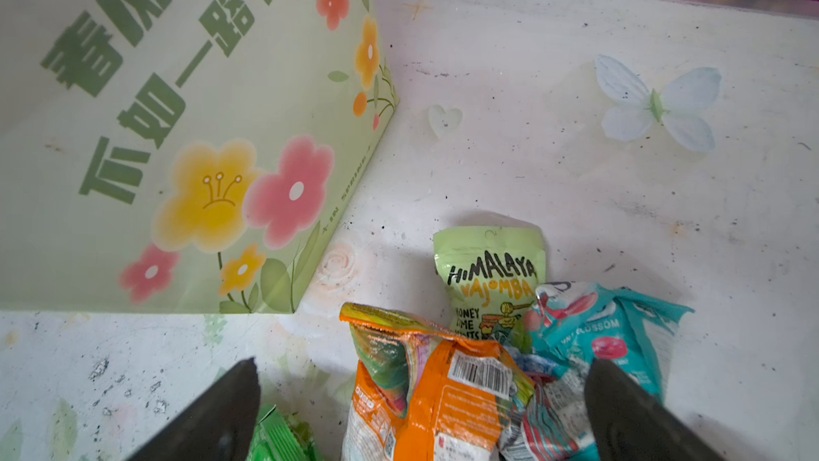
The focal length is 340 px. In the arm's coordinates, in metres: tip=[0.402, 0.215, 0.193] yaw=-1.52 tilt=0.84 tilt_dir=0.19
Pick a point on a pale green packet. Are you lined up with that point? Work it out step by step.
Pale green packet: pixel (489, 267)
Where the gripper would land, going straight down: (448, 350)
Offset right in the picture: about 0.028 m
Offset up in the picture: about 0.049 m
Picture right, in the arm's axes = (cos(yaw), sin(yaw)) = (cos(-1.52), sin(-1.52)) = (0.051, -0.999)
Picture up, in the arm's axes = (-sin(yaw), cos(yaw)) = (0.999, 0.051)
Move = offset right * picture right + offset up * picture up = 0.028 * (0.051, -0.999) + 0.049 * (0.999, 0.051) = (0.050, -0.025) m
Target = tip + move = (0.402, 0.215) + (0.050, -0.025) = (0.452, 0.190) m
Length of the move = sqrt(0.050^2 + (-0.025)^2) = 0.056 m
Lined up (within 0.02 m)? 0.056 >= 0.02, so no
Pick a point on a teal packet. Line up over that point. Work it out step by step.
Teal packet: pixel (605, 325)
Where the gripper would land, going straight down: (448, 350)
Offset right in the picture: about 0.092 m
Offset up in the picture: about 0.012 m
Picture right, in the arm's axes = (cos(yaw), sin(yaw)) = (cos(-1.52), sin(-1.52)) = (0.051, -0.999)
Picture up, in the arm's axes = (-sin(yaw), cos(yaw)) = (0.999, 0.051)
Move = offset right * picture right + offset up * picture up = 0.092 * (0.051, -0.999) + 0.012 * (0.999, 0.051) = (0.017, -0.091) m
Target = tip + move = (0.402, 0.215) + (0.017, -0.091) = (0.419, 0.124) m
Length of the move = sqrt(0.017^2 + (-0.091)^2) = 0.093 m
Lined up to begin with (within 0.02 m)? 0.093 >= 0.02, so no
